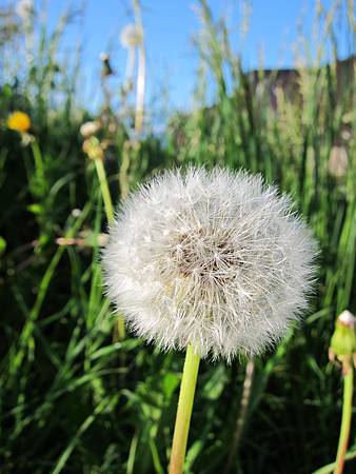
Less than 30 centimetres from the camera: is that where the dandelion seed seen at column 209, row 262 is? yes
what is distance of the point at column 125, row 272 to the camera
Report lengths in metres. 0.178 metres
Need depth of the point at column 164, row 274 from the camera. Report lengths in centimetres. 17.0 centimetres
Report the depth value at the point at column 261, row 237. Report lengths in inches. 6.8 inches
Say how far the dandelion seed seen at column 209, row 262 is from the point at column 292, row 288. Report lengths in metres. 0.019 metres
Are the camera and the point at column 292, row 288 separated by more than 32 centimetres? no
